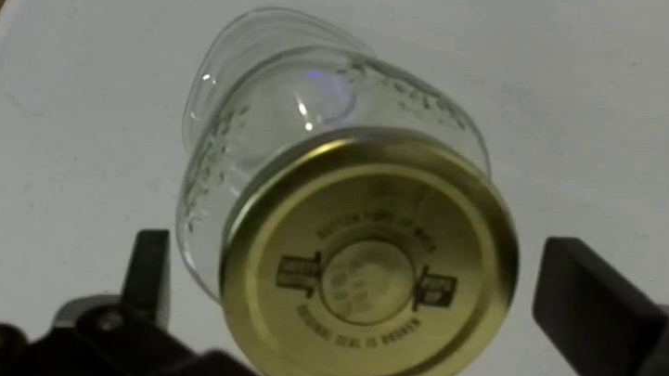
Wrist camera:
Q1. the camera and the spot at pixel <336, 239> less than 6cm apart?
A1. No.

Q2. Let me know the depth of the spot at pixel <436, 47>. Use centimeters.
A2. Roughly 32.3cm from the viewpoint.

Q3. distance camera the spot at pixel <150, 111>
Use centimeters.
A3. About 31.0cm.

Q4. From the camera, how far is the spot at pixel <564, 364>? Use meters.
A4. 0.397m from the camera.

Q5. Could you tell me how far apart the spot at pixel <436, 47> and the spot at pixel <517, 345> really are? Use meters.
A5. approx 0.171m

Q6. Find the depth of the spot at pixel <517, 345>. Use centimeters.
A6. Maybe 38.8cm.

